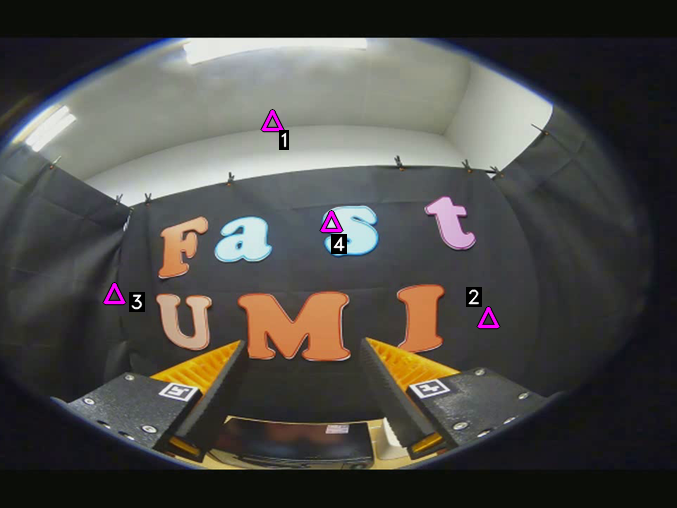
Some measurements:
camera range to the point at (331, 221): 862 millimetres.
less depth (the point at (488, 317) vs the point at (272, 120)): The point at (488, 317).
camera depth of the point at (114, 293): 748 millimetres.
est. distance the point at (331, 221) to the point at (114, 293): 1179 millimetres.
